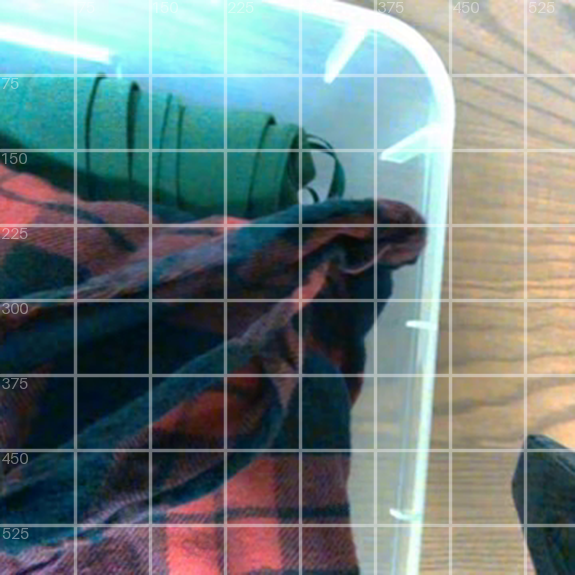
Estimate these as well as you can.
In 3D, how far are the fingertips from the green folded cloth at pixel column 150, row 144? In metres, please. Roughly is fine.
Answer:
0.11
